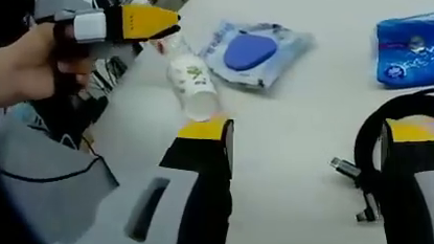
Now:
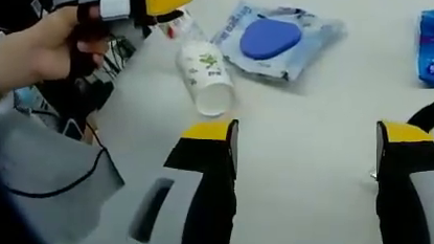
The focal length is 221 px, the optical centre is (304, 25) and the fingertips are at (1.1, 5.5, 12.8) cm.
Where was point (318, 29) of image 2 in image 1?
[291, 42]
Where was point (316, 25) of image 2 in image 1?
[290, 38]
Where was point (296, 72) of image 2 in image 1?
[271, 80]
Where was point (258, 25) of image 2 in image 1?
[240, 40]
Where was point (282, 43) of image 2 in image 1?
[260, 55]
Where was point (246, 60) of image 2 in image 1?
[229, 71]
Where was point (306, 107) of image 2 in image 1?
[281, 111]
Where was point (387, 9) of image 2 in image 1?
[354, 21]
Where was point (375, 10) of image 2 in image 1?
[344, 23]
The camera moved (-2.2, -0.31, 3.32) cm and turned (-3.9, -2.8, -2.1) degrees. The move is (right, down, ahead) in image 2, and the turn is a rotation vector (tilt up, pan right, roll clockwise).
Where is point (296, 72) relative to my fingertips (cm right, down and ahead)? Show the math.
Match in image 1: (271, 80)
Lens distortion: too large to triangulate
Depth ≈ 23.5 cm
Right of the camera = (x - centre x) · depth / focal length = (296 - 304) · 23.5 / 221 = -0.9 cm
Down from the camera = (y - centre y) · depth / focal length = (72 - 25) · 23.5 / 221 = 5.0 cm
From the fingertips = (right, down, depth) - fingertips = (-0.9, 5.0, 23.5) - (1.1, 5.5, 12.8) = (-2.0, -0.5, 10.7) cm
Between the fingers? no
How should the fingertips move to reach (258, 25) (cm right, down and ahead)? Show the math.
Match in image 1: (240, 40)
Lens distortion: small
Without the rotation = (240, 40) rotated by (3.9, 2.8, 2.1) degrees = (251, 23)
Disparity in x = 251 - 258 = -7 px, too small to triangulate
Depth ≈ 35.5 cm
Right of the camera = (x - centre x) · depth / focal length = (258 - 304) · 35.5 / 221 = -7.4 cm
Down from the camera = (y - centre y) · depth / focal length = (25 - 25) · 35.5 / 221 = 0.0 cm
From the fingertips = (right, down, depth) - fingertips = (-7.4, 0.0, 35.5) - (1.1, 5.5, 12.8) = (-8.5, -5.5, 22.7) cm
Between the fingers? no
